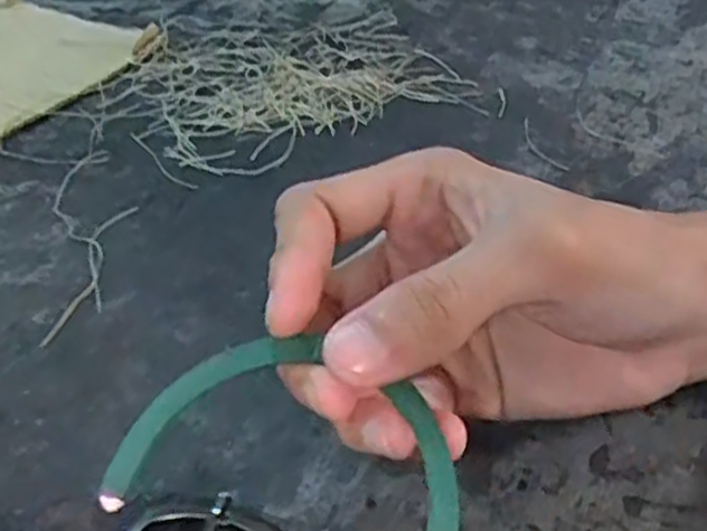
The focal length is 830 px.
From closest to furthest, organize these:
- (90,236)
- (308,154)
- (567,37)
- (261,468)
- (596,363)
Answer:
(596,363) < (261,468) < (90,236) < (308,154) < (567,37)

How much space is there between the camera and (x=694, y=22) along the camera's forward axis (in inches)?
18.91

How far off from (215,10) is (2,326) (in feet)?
0.939

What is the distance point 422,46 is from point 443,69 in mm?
32

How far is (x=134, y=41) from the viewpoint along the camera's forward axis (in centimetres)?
48.1

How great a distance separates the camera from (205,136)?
40.7 centimetres

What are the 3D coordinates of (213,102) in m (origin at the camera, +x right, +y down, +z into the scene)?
(-0.072, -0.084, 0.429)

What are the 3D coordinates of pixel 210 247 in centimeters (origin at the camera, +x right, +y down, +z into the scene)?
(-5.8, -0.7, 34.1)

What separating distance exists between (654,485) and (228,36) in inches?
14.05

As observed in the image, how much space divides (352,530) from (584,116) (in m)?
0.251

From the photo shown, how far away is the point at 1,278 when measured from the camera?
0.334 meters

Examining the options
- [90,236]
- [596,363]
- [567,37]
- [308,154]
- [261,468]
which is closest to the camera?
[596,363]

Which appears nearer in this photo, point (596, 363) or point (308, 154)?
point (596, 363)

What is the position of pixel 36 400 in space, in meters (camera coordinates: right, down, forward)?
(-0.104, 0.044, 0.282)

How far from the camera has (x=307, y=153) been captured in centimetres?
39.3

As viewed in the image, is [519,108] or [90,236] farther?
[519,108]

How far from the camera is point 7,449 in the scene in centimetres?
26.8

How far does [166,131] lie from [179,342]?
0.149m

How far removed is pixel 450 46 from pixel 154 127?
171 millimetres

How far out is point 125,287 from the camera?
0.324m

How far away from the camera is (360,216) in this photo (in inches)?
8.89

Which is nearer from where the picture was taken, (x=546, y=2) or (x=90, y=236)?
(x=90, y=236)

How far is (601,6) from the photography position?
50.5cm
